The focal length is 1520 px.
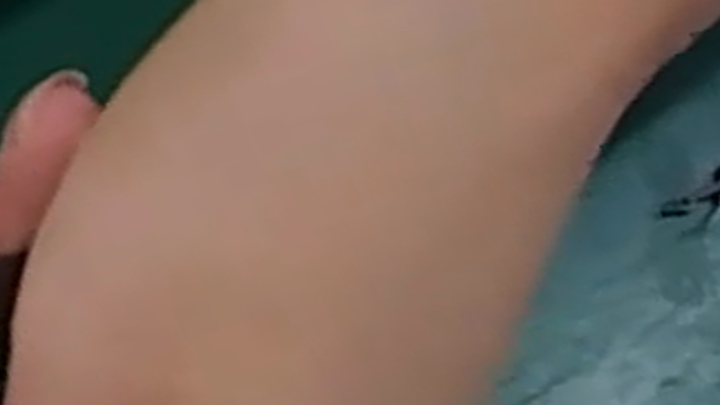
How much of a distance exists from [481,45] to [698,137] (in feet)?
0.420

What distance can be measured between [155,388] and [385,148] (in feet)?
0.095

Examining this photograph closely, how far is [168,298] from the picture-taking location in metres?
0.131

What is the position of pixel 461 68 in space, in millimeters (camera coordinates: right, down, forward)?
(9, -12, 137)

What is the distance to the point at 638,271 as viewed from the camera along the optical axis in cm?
25.2

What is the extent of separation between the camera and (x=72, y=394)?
0.446 feet

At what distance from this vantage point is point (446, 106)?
135 millimetres

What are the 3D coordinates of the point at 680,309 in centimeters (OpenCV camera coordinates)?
(5.3, 1.8, 25.1)

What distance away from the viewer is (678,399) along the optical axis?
0.247 metres

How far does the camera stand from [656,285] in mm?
251

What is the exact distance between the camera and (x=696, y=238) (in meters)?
0.253

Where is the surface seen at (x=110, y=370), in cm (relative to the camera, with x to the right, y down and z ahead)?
(-2.2, 1.5, 13.3)

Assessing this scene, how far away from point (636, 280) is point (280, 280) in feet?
0.431

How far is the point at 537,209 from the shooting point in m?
0.149

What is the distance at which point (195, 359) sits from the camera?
0.431 ft
